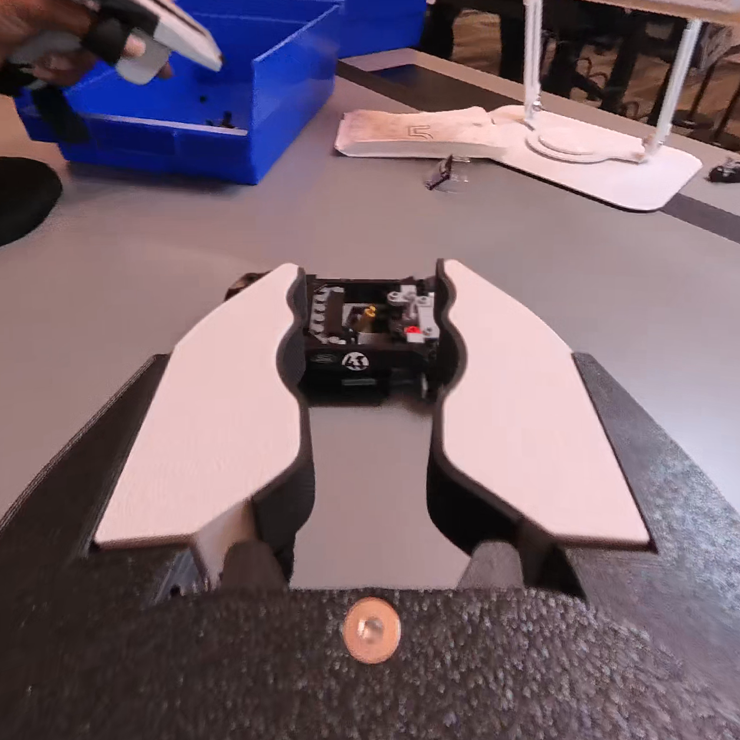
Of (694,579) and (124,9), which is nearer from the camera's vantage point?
(694,579)

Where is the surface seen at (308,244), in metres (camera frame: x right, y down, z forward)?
(-0.045, -0.096, 0.337)

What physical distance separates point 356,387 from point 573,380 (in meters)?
0.17

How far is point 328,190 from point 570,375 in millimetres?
351

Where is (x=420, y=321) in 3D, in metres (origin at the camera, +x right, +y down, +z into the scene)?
(0.027, -0.029, 0.248)

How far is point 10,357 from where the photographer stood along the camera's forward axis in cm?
25.9

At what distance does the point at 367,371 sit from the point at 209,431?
159mm

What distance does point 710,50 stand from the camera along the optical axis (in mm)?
1755

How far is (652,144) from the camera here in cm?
42.1

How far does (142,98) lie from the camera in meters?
0.49

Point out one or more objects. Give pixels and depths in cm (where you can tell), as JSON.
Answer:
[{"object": "black lego car", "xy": [367, 335]}, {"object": "blue bin", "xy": [198, 106], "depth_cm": 50.8}, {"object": "grey table", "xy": [173, 252], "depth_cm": 32.5}]

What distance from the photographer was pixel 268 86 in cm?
34.7

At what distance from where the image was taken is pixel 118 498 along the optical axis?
71 mm

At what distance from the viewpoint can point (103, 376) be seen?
0.829ft

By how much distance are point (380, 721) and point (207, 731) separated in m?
0.02

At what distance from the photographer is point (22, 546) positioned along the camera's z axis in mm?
65

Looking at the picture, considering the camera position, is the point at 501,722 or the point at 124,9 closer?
the point at 501,722
